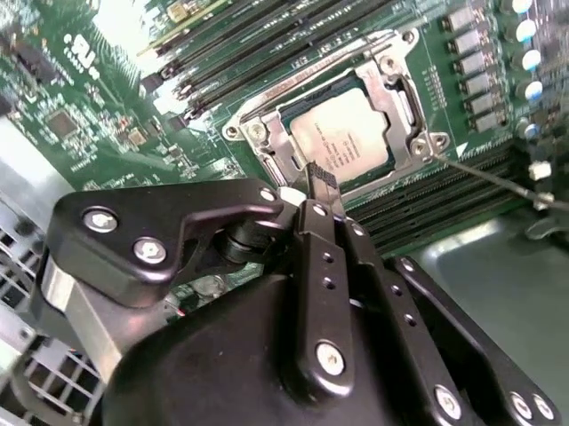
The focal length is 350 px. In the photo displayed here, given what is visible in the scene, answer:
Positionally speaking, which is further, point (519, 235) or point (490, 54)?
point (519, 235)

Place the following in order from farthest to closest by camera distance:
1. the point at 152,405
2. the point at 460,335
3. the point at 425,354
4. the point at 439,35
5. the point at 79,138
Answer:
the point at 79,138 → the point at 439,35 → the point at 460,335 → the point at 425,354 → the point at 152,405

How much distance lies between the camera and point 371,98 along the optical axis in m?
0.165

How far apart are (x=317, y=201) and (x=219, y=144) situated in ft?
0.258

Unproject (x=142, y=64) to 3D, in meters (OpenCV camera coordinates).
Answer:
(-0.065, -0.068, 0.161)

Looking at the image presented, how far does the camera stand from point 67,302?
0.242 feet

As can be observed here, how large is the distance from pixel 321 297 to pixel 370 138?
11.7 centimetres

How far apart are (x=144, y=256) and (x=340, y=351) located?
0.141 ft

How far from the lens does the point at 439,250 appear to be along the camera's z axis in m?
0.216

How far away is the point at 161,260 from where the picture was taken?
7.2cm

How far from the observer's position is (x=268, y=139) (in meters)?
0.176

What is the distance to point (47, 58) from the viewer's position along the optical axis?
0.529ft

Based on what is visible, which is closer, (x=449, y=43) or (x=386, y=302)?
(x=386, y=302)

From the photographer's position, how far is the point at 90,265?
68 millimetres

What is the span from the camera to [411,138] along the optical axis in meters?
0.180

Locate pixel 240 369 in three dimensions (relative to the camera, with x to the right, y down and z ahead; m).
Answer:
(-0.008, 0.028, 0.062)

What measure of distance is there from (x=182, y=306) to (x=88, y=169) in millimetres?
107

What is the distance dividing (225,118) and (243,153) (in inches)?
0.80

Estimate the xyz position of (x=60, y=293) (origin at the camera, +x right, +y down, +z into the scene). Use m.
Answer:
(-0.047, 0.018, 0.074)

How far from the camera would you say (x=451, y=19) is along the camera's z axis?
0.149m

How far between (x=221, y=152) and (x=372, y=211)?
0.092 metres

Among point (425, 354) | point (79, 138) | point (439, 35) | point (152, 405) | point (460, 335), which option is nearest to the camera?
point (152, 405)

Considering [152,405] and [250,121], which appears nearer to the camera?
[152,405]
